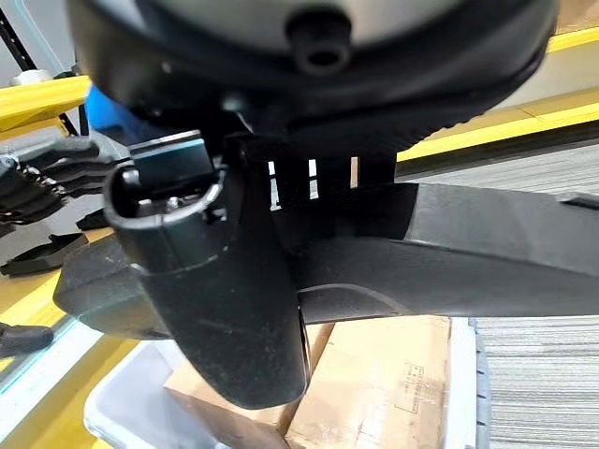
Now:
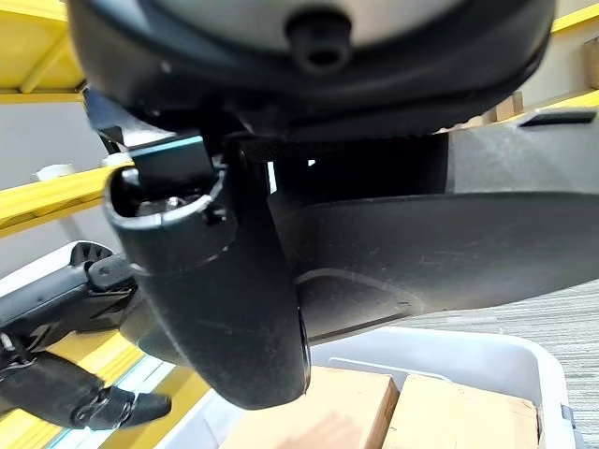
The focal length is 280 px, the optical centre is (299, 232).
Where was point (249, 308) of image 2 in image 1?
on the gripper
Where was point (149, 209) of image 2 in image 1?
on the gripper
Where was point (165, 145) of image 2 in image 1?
moved
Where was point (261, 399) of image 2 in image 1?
on the gripper
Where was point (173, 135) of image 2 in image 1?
moved
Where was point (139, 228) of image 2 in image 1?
on the gripper
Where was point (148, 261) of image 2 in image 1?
on the gripper
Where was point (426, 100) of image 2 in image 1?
on the gripper
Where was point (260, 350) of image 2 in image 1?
on the gripper
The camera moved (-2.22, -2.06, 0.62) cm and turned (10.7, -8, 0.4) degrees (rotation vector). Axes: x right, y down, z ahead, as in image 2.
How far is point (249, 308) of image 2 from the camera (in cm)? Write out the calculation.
Same point in image 1: it moves with the camera, so can't triangulate
Depth: about 8.4 cm
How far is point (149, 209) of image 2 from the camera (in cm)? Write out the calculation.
Same point in image 1: it moves with the camera, so can't triangulate
Depth: about 6.9 cm
